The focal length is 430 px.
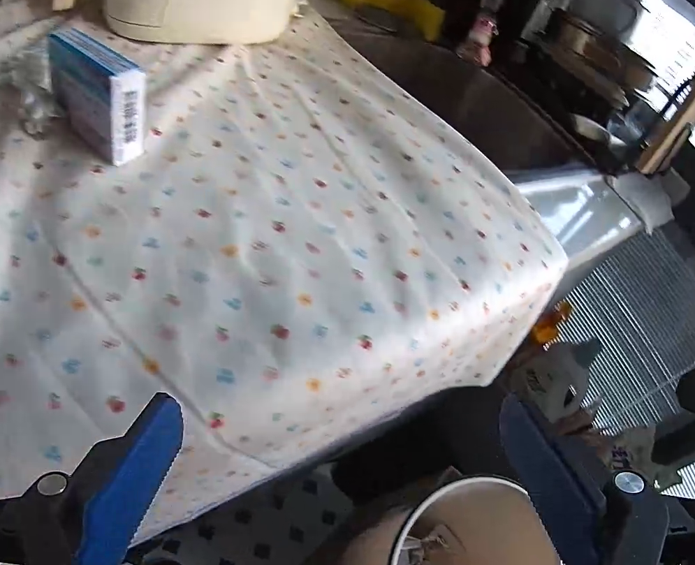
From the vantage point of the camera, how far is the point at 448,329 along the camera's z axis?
26.2 centimetres

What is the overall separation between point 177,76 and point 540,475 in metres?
0.374

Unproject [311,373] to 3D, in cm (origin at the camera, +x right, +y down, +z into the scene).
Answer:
(-1.7, 4.5, 20.8)

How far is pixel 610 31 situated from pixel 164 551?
1.391m

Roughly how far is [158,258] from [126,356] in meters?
0.060

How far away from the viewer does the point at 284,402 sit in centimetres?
20.0

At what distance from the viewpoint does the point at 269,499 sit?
98.3 centimetres

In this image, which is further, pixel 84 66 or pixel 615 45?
pixel 615 45

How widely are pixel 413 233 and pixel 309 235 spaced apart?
0.249 ft

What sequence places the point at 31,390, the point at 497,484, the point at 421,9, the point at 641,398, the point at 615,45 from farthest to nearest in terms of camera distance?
the point at 641,398
the point at 421,9
the point at 615,45
the point at 497,484
the point at 31,390

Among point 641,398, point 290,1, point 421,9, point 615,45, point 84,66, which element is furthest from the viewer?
point 641,398

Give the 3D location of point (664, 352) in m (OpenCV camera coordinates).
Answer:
(0.674, 0.149, 0.723)

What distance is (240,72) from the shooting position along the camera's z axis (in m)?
0.353

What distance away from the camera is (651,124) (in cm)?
46.1

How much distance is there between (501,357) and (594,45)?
49.3 centimetres

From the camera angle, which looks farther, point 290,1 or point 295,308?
point 290,1

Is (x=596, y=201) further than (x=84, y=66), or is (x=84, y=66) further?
(x=596, y=201)

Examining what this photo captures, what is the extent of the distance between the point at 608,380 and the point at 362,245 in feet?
2.829

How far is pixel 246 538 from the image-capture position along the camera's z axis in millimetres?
899

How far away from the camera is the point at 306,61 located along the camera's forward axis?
0.397m

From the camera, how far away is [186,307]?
20.3 centimetres

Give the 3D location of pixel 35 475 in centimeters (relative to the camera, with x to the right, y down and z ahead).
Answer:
(-12.9, 8.1, 13.0)

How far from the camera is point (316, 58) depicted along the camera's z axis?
408 millimetres
